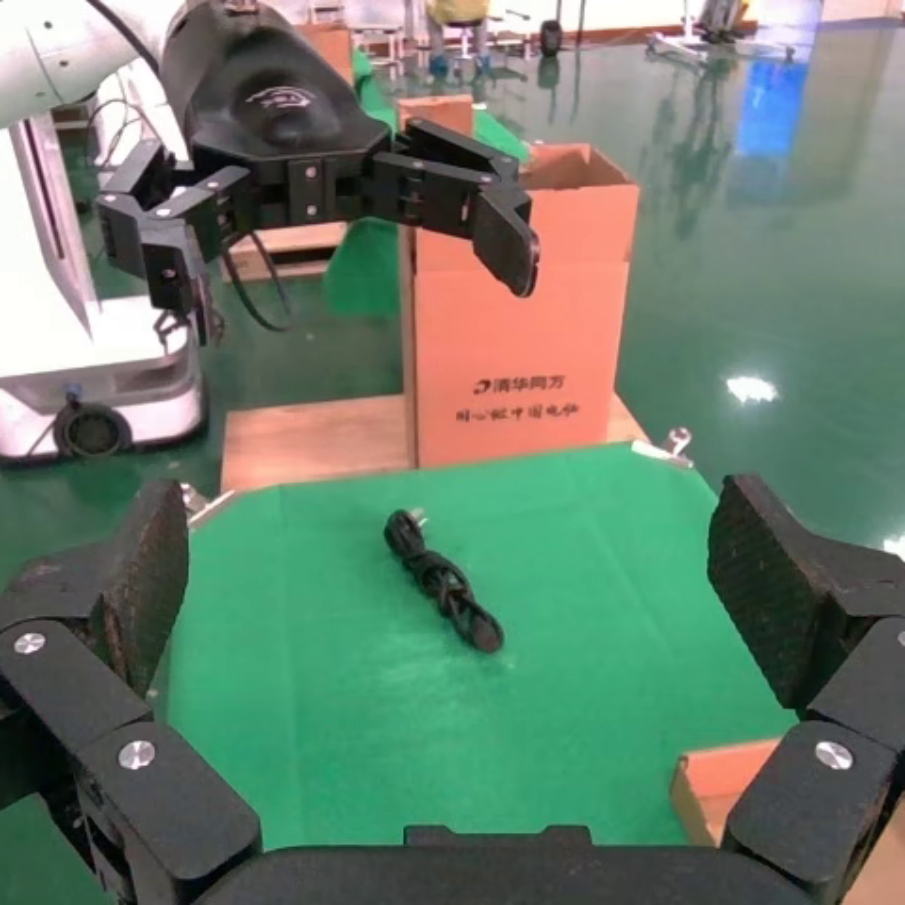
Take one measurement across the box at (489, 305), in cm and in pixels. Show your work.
Real size ≈ 42.4 cm
Endpoints: (411, 308), (622, 302)
Apparent size = √((622 - 411)² + (308 - 302)²) = 211 px
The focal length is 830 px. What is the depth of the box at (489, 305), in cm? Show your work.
Distance = focal length × real size / apparent size = 830 × 42.4 / 211 = 166.8 cm
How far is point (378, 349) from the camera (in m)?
2.948
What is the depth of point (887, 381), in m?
2.530
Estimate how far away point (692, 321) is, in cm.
289.5
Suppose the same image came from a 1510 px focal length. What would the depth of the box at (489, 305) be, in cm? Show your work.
Distance = focal length × real size / apparent size = 1510 × 42.4 / 211 = 303.4 cm
